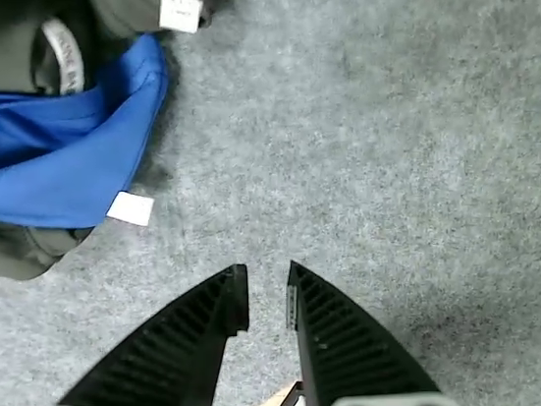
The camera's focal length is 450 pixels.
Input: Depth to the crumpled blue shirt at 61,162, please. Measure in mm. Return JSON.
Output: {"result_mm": 185}
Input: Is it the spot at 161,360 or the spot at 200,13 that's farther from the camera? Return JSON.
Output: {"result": "spot at 200,13"}
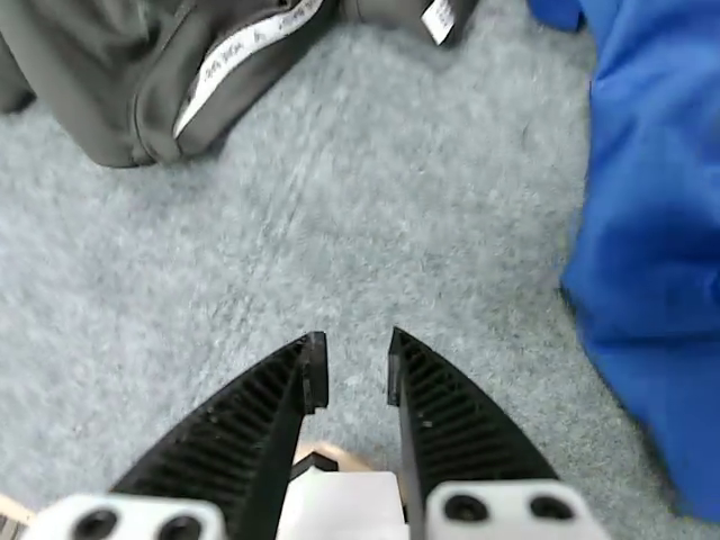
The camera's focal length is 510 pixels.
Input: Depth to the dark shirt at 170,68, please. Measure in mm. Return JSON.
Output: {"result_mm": 227}
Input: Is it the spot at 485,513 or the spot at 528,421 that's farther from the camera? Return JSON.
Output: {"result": "spot at 528,421"}
